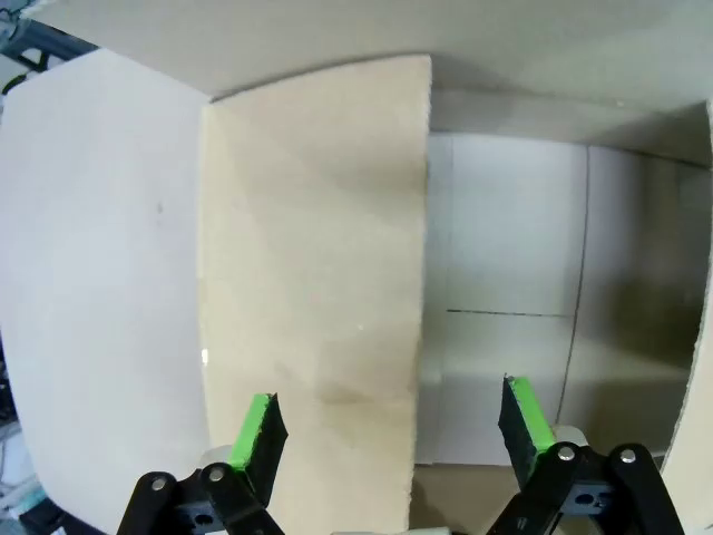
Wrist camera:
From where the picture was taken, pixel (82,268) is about three hundred thirty-one millimetres away.
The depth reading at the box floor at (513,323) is two hundred seventy-four millimetres.
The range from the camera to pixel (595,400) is two hundred seventy millimetres.
